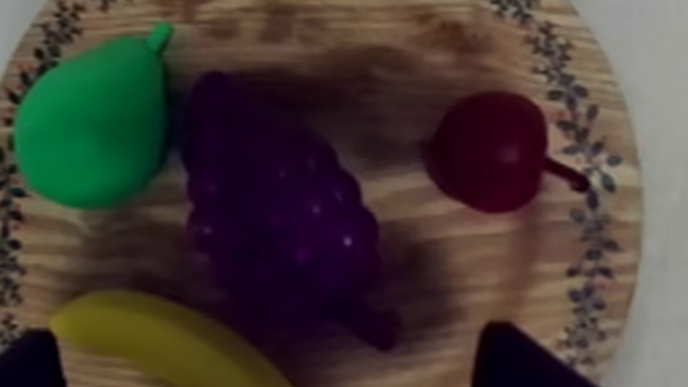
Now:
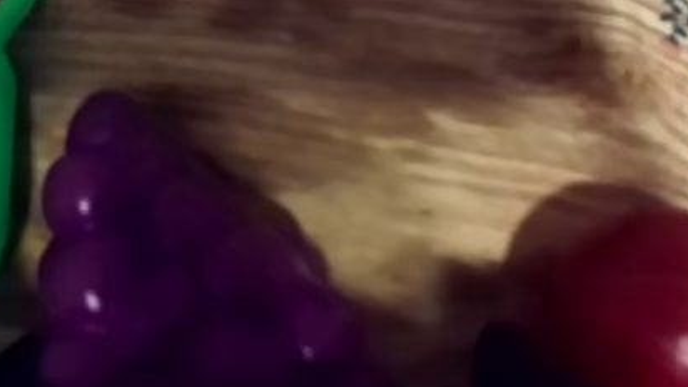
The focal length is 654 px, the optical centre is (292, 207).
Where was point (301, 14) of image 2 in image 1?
[303, 29]
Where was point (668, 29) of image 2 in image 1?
[496, 8]
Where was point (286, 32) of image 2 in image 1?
[296, 38]
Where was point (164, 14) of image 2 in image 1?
[235, 35]
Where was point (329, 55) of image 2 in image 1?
[319, 47]
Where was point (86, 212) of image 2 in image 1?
[209, 116]
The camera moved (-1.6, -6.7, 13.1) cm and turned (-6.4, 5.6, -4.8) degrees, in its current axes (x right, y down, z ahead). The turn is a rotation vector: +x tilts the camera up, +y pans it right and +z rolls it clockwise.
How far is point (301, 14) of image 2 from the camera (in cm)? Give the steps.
Match in image 1: (303, 29)
Lens distortion: too large to triangulate
Estimated depth ≈ 13.6 cm
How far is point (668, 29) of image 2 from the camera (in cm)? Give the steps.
Match in image 1: (496, 8)
Lens distortion: too large to triangulate
Estimated depth ≈ 12.8 cm
